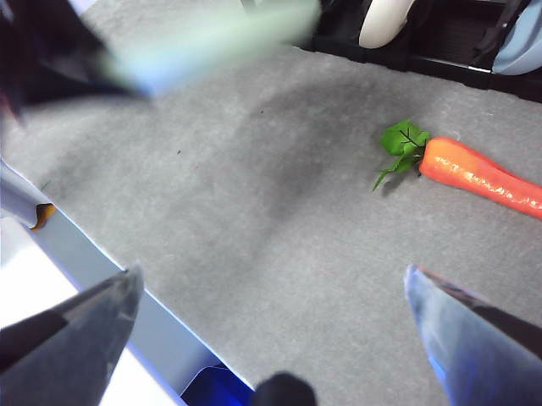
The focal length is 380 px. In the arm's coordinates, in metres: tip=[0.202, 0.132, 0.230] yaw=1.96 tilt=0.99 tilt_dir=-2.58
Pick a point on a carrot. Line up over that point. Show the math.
Carrot: pixel (446, 161)
Spot straight below the gripper: (342, 381)
Offset right in the picture ≈ 0.113 m
Offset up in the picture ≈ 0.172 m
Picture right, in the arm's axes = (cos(yaw), sin(yaw)) = (cos(1.96), sin(1.96)) = (-0.379, 0.925)
Picture up, in the arm's axes = (-sin(yaw), cos(yaw)) = (-0.925, -0.379)
Move = offset right × picture right + offset up × picture up = 0.113 × (-0.379, 0.925) + 0.172 × (-0.925, -0.379) = (-0.202, 0.039) m
Goal = tip + move = (0.202, 0.132) + (-0.202, 0.039) = (0.000, 0.171) m
Distance to move = √((-0.202)² + 0.039²) = 0.206 m
Lined up before moving (within 0.02 m)? 0.206 ≥ 0.02, so no
